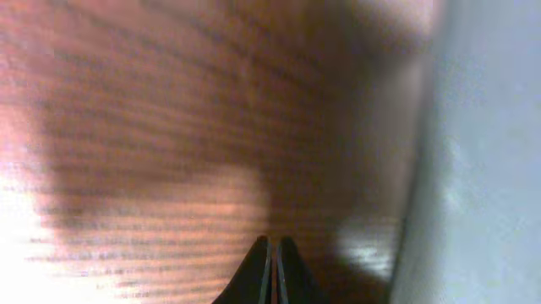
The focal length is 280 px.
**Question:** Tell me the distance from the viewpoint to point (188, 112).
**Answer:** 11.0 cm.

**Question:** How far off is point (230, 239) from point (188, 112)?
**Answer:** 6.2 cm.

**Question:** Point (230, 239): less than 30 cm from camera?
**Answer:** Yes.

